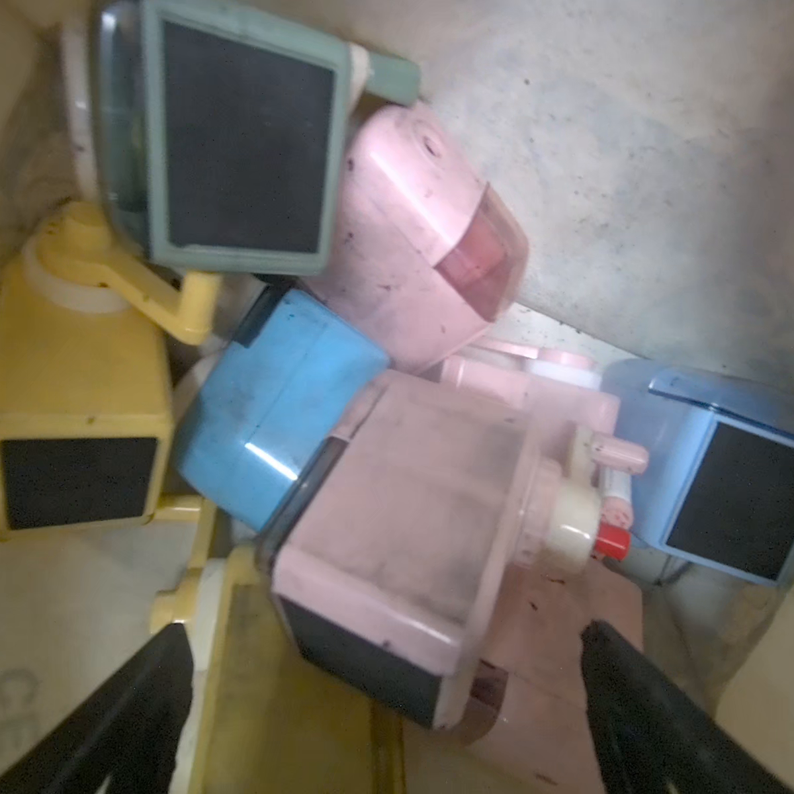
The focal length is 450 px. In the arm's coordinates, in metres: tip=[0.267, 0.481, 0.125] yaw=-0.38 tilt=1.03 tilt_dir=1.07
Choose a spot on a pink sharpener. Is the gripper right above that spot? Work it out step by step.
Pink sharpener: pixel (391, 550)
Spot straight below the gripper: (385, 650)
Error right in the picture ≈ 0.000 m
Error up in the picture ≈ 0.018 m
Picture right, in the arm's axes = (cos(yaw), sin(yaw)) = (cos(-0.38), sin(-0.38)) = (0.929, -0.371)
Picture up, in the arm's axes = (-sin(yaw), cos(yaw)) = (0.371, 0.929)
Move = error right × picture right + error up × picture up = 0.000 × (0.929, -0.371) + 0.018 × (0.371, 0.929) = (0.007, 0.017) m
Target = tip + move = (0.267, 0.481) + (0.007, 0.017) = (0.274, 0.498) m
Distance to move = √(0.007² + 0.017²) = 0.018 m
Lined up (within 0.02 m)? 0.018 < 0.02, so yes
